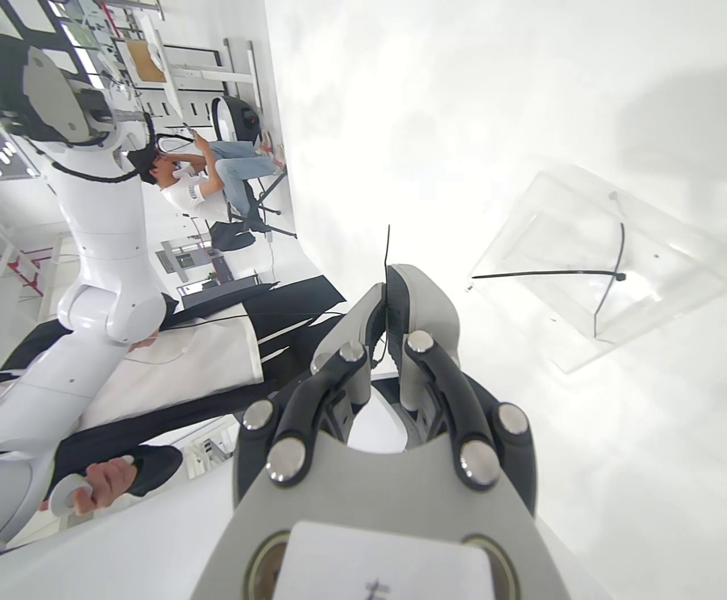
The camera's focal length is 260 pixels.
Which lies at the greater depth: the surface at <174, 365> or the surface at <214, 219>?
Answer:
The surface at <214, 219>
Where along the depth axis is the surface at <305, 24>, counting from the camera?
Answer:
32.2 centimetres
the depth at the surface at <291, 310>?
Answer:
85.3 centimetres
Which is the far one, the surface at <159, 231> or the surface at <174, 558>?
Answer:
The surface at <159, 231>
